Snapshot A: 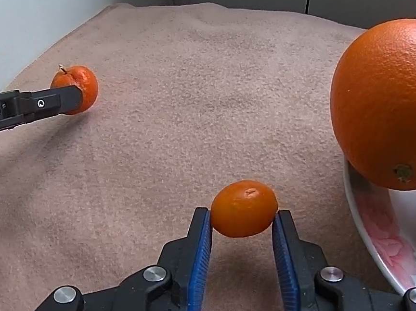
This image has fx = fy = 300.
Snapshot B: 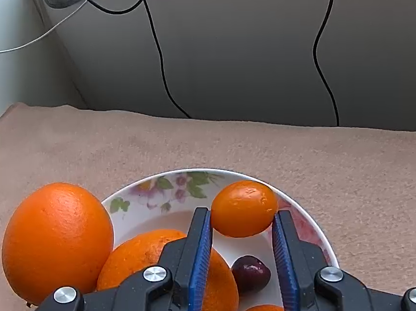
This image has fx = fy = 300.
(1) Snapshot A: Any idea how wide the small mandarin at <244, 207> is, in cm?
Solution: 2.8 cm
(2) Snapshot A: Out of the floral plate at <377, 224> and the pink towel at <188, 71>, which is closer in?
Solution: The floral plate
